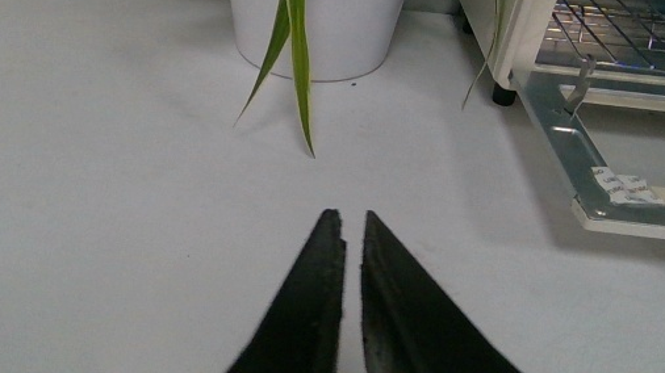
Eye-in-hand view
Question: In the direction the gripper is pointing, how far off is the oven? Report lengths in mm. Digits only.
Answer: 263

Question: Would you say the oven is left or right of the gripper?
Answer: right

